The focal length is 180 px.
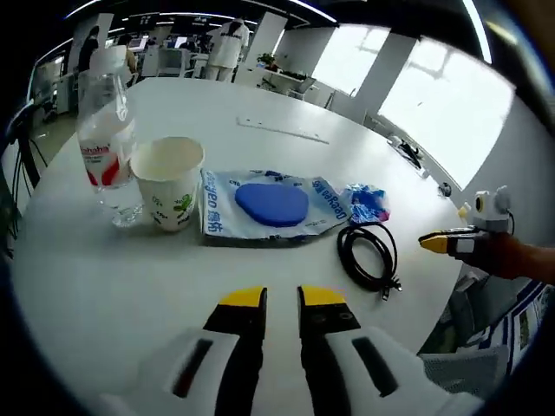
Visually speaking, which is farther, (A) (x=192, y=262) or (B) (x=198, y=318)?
(A) (x=192, y=262)

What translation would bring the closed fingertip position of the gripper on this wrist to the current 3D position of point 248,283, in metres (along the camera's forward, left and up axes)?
(0.045, 0.032, -0.027)

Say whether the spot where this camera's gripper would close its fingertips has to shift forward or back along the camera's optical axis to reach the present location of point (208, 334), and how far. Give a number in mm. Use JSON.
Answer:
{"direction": "back", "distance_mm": 67}

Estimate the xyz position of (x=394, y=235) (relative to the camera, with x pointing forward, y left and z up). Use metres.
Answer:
(0.329, -0.233, -0.060)

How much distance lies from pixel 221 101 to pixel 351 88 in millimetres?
3373

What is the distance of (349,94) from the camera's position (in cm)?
282.2

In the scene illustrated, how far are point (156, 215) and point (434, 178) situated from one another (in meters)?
2.615

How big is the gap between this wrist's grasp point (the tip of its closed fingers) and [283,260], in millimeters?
80

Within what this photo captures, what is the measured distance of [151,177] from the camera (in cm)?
14.6

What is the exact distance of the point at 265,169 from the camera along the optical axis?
315mm

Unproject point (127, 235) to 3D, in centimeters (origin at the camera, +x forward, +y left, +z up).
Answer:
(14.4, 16.9, -3.1)

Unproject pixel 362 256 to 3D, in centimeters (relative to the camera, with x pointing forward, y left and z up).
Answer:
(25.2, -12.2, -7.6)

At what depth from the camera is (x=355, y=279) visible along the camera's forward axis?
0.217 metres

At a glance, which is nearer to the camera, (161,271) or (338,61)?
(161,271)

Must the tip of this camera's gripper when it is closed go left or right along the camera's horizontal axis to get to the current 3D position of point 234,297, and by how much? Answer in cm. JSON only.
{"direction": "left", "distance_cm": 2.5}

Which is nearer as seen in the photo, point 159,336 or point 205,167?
point 159,336

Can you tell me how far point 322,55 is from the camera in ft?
10.701

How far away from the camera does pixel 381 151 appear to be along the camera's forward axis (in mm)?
849

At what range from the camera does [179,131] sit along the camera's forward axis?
0.307 m

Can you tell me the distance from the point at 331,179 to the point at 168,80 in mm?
865

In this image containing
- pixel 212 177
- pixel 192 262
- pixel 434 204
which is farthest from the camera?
pixel 434 204

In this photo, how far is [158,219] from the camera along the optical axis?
0.150 metres

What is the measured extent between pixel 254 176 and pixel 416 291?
0.352 m

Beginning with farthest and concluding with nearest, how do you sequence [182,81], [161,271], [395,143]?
[395,143] > [182,81] > [161,271]

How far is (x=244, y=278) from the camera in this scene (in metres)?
0.172

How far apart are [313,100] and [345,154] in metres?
3.317

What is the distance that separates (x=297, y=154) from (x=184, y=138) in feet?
0.933
